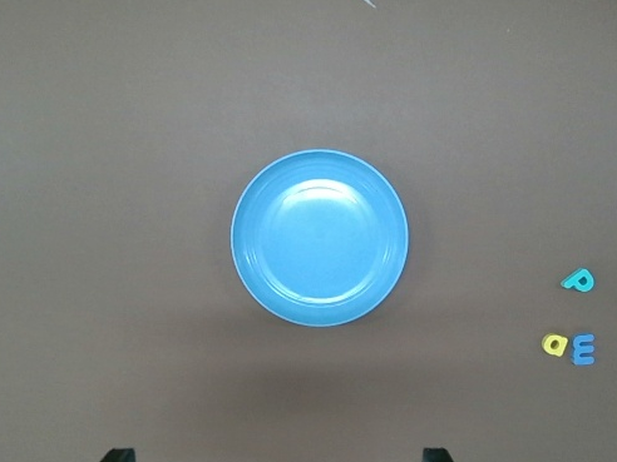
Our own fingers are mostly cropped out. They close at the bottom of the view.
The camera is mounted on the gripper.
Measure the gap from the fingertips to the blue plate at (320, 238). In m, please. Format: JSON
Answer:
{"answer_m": 0.408}
